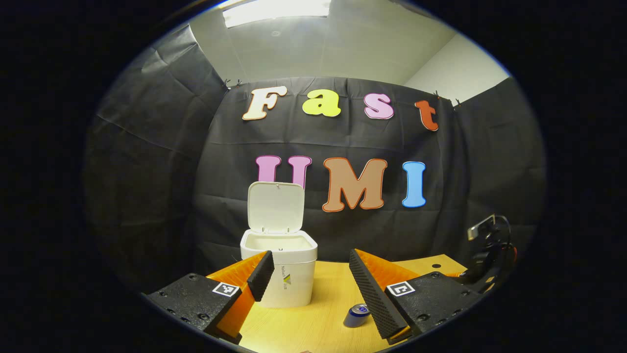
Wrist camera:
Prompt: The white garbage bin at (287, 274) closer than point (247, 71)? Reply YES or NO.
Response: YES.

Prompt: the depth at point (411, 227), in cm? Use a full sentence.
Response: From the viewpoint of this photo, point (411, 227) is 68.8 cm away.

Prompt: Give the depth of point (339, 245) relative to the camera. In cm, please. Use a full sentence.
Response: From the lens, point (339, 245) is about 76.2 cm away.

Prompt: How far back from the lens is point (234, 255), in cm? Use a full sentence.
Response: The z-distance from the camera to point (234, 255) is 74.9 cm.

Prompt: Please tell me the depth of point (280, 136) as seen from the camera. In cm, please. Use a full sentence.
Response: By my estimate, point (280, 136) is 82.0 cm from the camera.

Prompt: Calculate the distance from the white garbage bin at (287, 274) to point (247, 71). In cm, please. Use a full sentence.
Response: The straight-line distance between the white garbage bin at (287, 274) and point (247, 71) is 251.0 cm.

Prompt: For this image, determine the depth of point (330, 239). In cm, please. Use a full sentence.
Response: In camera coordinates, point (330, 239) has a depth of 76.9 cm.

